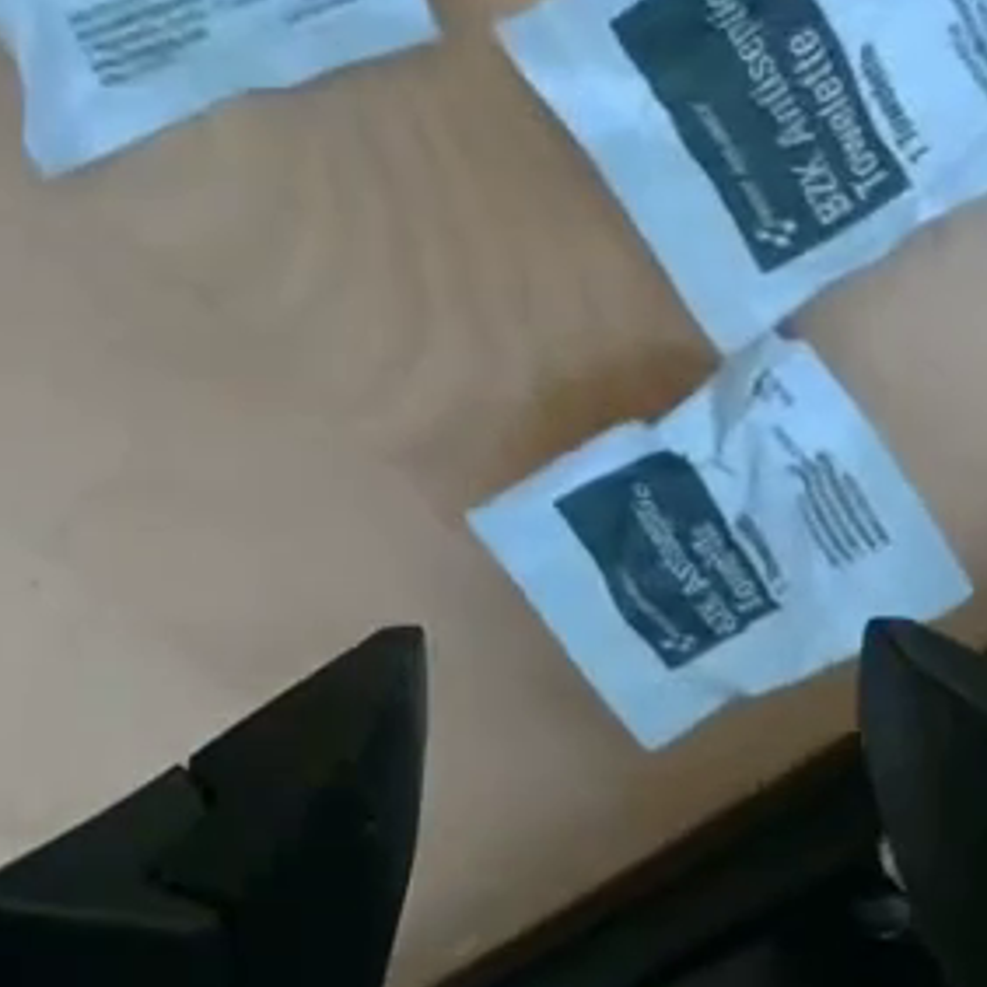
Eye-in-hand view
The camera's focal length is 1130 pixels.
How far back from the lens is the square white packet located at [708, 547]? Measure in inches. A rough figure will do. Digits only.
6
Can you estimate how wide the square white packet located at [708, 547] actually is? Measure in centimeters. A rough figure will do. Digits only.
5
